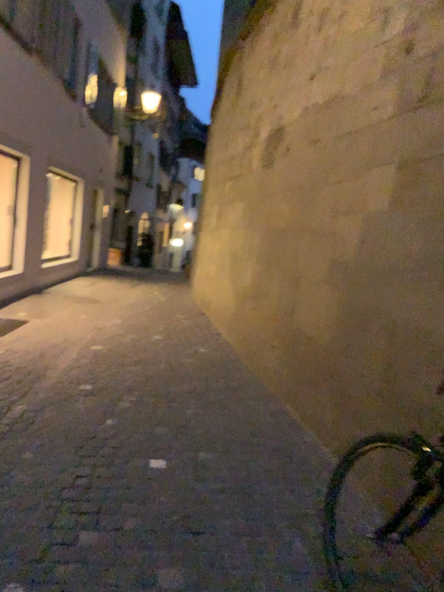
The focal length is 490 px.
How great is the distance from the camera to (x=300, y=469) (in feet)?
9.32

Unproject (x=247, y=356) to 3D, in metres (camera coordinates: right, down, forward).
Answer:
(0.25, 0.64, 4.73)

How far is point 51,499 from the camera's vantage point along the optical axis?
2.35 meters

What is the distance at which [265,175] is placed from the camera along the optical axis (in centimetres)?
488

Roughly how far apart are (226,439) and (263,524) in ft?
2.97

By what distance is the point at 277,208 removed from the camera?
14.4 feet

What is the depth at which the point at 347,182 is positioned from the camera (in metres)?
3.16

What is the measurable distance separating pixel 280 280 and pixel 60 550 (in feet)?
8.66

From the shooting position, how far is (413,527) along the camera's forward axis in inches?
63.0

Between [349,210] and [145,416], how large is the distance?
194 cm

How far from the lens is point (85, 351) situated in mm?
4879

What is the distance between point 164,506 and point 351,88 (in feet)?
9.20

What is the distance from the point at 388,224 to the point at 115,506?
198 cm

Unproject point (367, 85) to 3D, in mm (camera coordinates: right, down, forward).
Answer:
(915, -1273, 3084)

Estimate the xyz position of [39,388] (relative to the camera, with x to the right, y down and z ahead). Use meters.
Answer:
(-1.40, 0.76, 3.79)

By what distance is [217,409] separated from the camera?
3.67 m

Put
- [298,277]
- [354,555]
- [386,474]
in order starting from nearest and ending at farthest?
1. [386,474]
2. [354,555]
3. [298,277]

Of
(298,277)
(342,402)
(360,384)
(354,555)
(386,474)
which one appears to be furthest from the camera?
(298,277)

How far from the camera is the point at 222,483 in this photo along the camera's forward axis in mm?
2619

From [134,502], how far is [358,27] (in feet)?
10.6

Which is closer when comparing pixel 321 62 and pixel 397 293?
pixel 397 293

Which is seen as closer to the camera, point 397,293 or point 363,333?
point 397,293

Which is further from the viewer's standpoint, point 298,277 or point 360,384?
point 298,277
